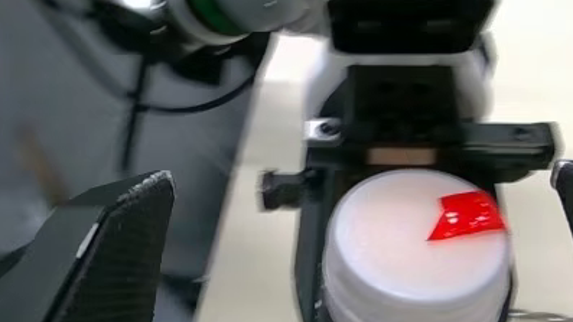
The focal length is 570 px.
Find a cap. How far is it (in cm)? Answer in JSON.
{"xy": [416, 298], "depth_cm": 10.9}
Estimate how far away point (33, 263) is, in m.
0.07
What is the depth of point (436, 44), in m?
0.15
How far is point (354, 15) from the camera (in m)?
0.14
